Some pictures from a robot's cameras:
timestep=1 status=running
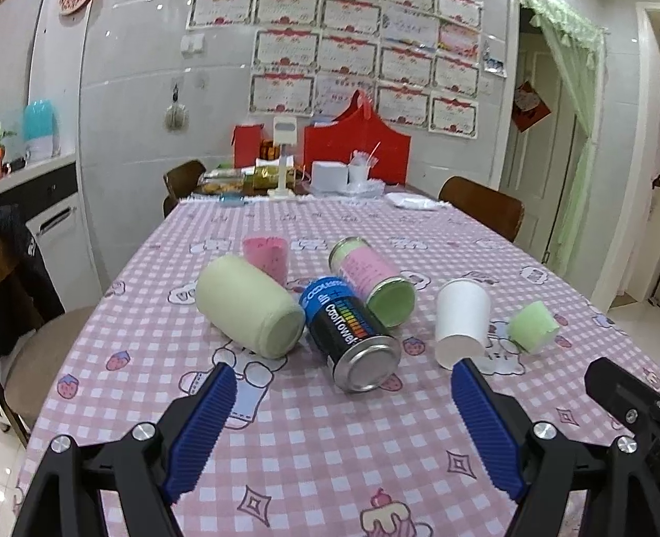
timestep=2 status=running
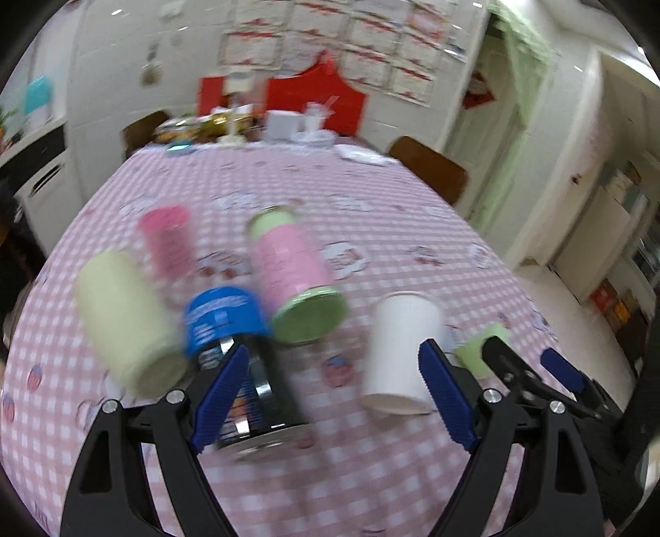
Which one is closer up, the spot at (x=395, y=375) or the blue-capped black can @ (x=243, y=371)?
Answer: The blue-capped black can @ (x=243, y=371)
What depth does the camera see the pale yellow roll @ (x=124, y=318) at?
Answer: About 12.4 centimetres
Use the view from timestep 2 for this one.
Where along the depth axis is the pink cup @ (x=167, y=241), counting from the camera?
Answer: About 20.5 centimetres
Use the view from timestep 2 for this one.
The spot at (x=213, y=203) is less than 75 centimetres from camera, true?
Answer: Yes
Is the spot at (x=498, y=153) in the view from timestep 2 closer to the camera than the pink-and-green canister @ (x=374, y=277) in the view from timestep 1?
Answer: No
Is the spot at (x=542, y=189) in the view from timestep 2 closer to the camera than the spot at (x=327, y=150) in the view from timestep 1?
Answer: No
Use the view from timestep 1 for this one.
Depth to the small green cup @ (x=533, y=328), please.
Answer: About 31.8 centimetres
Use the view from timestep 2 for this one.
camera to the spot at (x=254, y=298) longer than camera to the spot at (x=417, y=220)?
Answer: No
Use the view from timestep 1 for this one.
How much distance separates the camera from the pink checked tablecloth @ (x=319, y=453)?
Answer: About 21.8 centimetres
